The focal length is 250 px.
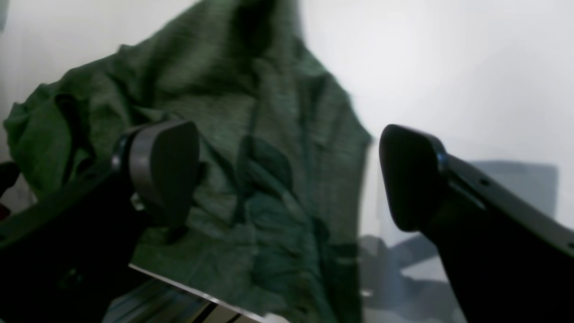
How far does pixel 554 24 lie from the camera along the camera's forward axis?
0.235 ft

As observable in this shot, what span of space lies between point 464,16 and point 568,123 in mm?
46

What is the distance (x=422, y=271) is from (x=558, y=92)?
8.2cm

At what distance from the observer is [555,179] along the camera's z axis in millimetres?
77

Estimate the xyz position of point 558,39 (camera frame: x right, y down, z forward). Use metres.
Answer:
(0.081, -0.037, 0.072)

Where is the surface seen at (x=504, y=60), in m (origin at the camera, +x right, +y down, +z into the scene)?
(0.071, -0.033, 0.079)

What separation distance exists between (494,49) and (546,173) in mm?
43

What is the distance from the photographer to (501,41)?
0.257 feet

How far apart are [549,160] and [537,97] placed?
2.1 cm

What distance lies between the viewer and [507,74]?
0.079 m

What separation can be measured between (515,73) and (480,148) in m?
0.025

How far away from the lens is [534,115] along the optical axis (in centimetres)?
7.8

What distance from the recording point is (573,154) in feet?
0.244

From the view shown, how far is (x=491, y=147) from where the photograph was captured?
8.5cm

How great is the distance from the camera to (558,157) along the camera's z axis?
7.6 centimetres

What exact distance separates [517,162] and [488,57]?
1.43 inches

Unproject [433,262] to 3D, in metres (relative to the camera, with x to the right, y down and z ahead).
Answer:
(0.063, 0.043, 0.105)

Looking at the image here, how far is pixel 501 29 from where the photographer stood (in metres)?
0.078
